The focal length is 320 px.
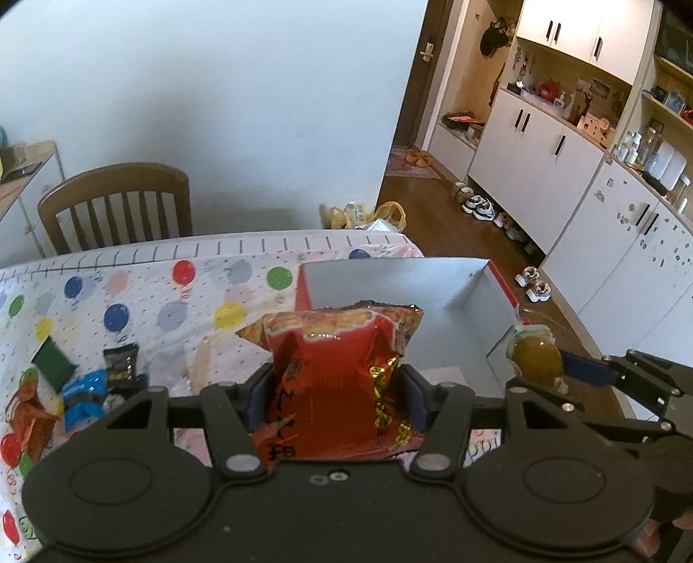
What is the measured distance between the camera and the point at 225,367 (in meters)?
0.376

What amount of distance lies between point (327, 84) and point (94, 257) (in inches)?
35.11

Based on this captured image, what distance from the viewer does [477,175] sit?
224.1 cm

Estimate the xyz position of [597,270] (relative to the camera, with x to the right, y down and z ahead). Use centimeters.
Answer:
(143.9, -14.0, 138.4)

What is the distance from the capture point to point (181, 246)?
0.503 meters

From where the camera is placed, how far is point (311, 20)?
0.727 m

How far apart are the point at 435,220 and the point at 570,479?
223.7cm

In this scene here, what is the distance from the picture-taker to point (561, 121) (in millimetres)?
1416

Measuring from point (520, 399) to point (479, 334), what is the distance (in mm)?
414

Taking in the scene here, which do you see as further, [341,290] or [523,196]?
[523,196]

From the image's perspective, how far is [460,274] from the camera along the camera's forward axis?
17.65 inches

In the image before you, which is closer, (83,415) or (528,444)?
(528,444)

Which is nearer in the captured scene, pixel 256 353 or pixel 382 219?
pixel 256 353

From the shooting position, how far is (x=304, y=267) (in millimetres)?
369

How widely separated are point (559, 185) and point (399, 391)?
6.709 feet

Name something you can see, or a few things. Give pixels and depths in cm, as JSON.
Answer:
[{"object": "balloon-print tablecloth", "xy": [143, 299], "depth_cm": 41.9}, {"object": "wooden chair", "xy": [117, 203], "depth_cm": 69.4}, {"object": "jelly cup", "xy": [537, 357], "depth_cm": 18.2}]

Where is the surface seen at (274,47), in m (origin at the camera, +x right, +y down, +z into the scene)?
(-0.206, -0.771, 0.772)

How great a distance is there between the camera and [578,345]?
151.0cm
